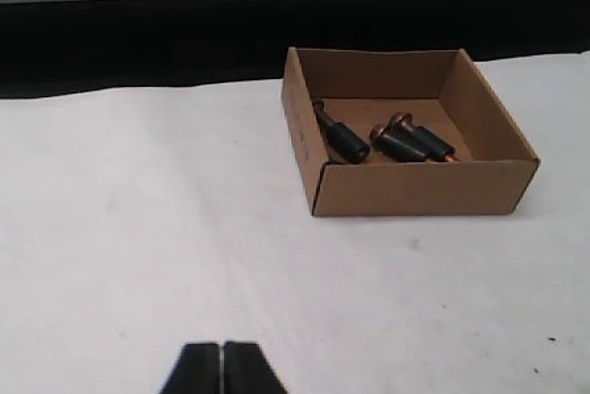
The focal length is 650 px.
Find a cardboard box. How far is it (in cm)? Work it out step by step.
Position in the image: (424, 189)
Endpoints: (290, 132), (522, 132)
Size in pixels = 522 − 290 = 232 px
Real size ≈ 16.3 cm
Distance = focal length × real size ÷ size in pixels = 650 × 16.3 ÷ 232 = 45.7 cm
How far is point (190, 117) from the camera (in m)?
0.530
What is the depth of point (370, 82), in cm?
55.0
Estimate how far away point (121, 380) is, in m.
0.352
